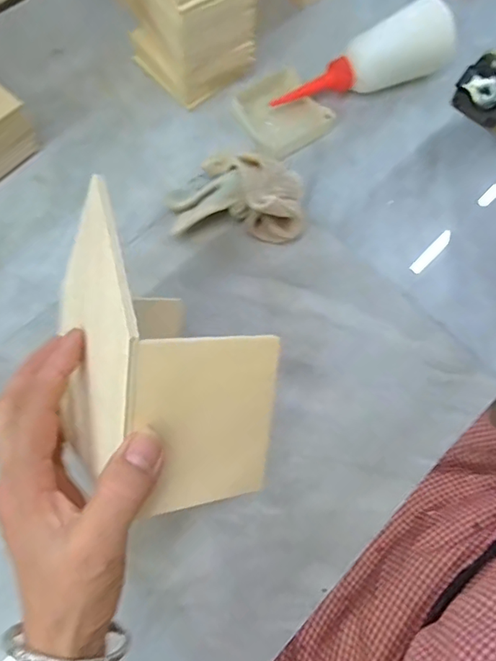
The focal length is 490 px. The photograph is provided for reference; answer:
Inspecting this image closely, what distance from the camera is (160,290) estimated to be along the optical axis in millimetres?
411

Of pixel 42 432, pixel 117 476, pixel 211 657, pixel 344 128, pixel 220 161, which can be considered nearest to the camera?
pixel 117 476

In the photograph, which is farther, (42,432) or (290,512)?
(290,512)

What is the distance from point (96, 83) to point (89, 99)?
2.1cm

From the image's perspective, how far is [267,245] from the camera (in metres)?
0.426

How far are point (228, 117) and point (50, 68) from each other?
0.188 meters

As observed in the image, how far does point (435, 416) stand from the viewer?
15.18 inches

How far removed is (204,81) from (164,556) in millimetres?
403

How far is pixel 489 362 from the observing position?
0.409 meters

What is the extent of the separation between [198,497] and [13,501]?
0.083 m

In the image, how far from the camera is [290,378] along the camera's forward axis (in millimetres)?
388

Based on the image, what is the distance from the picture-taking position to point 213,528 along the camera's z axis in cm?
35.2

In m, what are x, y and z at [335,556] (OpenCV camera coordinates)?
(0.062, 0.160, 0.349)

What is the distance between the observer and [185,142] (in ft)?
1.520

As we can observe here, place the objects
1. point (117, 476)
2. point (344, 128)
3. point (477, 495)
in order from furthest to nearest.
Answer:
1. point (344, 128)
2. point (477, 495)
3. point (117, 476)

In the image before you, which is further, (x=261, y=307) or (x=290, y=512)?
(x=261, y=307)

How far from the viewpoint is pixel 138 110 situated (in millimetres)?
471

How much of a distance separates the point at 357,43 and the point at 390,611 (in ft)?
1.577

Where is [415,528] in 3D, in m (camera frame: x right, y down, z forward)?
(0.129, 0.152, 0.378)

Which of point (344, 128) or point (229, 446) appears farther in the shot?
point (344, 128)

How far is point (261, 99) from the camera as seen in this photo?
47.1 centimetres

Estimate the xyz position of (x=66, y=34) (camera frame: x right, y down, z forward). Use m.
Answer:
(-0.184, -0.301, 0.500)

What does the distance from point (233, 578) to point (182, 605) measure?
3.8 centimetres
